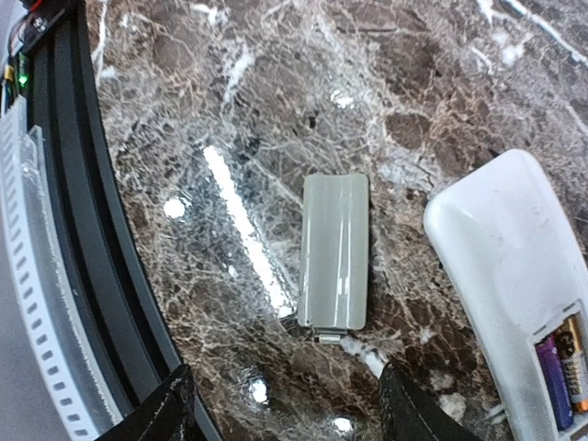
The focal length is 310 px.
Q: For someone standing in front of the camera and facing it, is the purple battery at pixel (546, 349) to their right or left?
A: Left.
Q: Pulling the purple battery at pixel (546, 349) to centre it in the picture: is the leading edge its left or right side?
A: Left.
